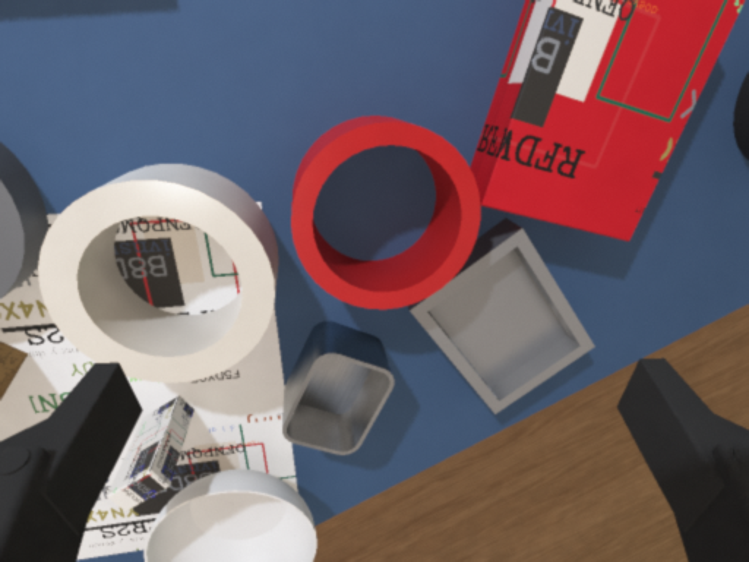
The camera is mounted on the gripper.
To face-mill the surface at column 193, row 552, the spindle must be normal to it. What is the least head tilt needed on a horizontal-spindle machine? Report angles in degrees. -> around 39°
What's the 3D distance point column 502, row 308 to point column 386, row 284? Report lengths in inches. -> around 3.8 inches
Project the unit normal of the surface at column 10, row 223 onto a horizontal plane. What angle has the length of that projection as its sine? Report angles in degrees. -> around 0°
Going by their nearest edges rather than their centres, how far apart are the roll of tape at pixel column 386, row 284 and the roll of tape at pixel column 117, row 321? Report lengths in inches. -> around 0.6 inches
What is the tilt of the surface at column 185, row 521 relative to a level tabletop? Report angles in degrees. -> around 41°
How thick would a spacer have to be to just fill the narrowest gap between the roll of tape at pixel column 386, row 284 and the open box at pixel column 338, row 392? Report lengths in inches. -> around 1.4 inches
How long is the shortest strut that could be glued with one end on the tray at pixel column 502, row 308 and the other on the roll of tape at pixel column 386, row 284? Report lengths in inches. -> around 0.5 inches
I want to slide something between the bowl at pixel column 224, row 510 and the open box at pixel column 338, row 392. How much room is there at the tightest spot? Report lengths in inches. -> around 1.6 inches
